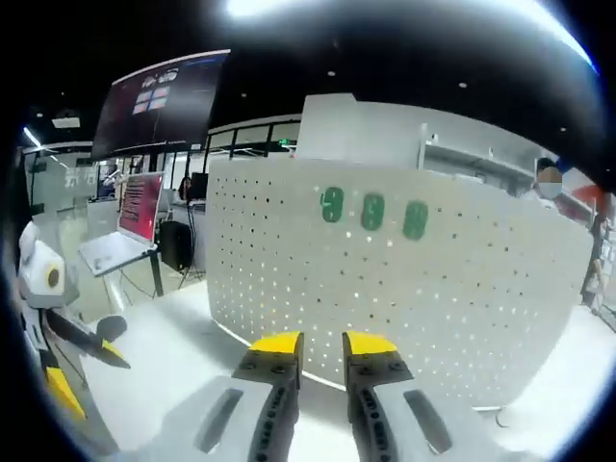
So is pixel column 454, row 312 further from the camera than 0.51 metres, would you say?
No
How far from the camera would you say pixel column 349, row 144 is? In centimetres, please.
Approximately 250.6 centimetres.
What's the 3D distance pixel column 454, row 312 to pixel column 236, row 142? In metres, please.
About 4.962 metres, straight-line.
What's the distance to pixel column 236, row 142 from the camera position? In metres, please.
Close to 4.079 metres.
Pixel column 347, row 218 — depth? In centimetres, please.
24.8 centimetres from the camera.
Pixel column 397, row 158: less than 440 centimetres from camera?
Yes
